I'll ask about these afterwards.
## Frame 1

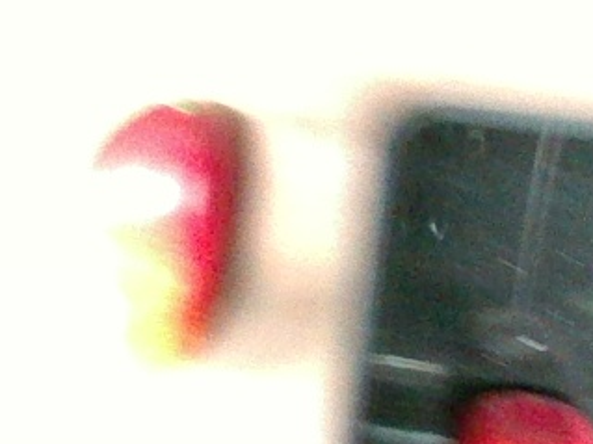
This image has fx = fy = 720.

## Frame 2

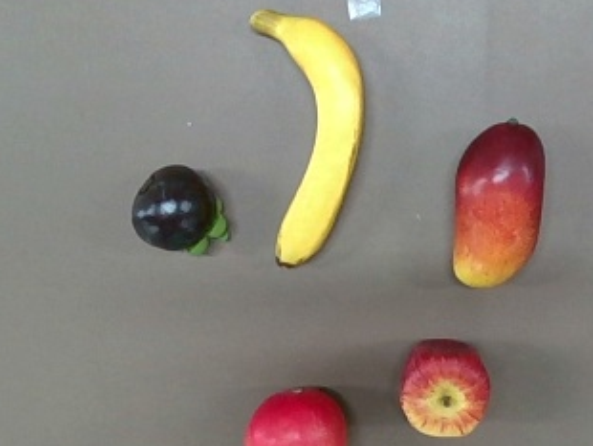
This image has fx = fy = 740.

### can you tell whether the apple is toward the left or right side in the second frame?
right

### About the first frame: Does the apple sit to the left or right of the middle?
left

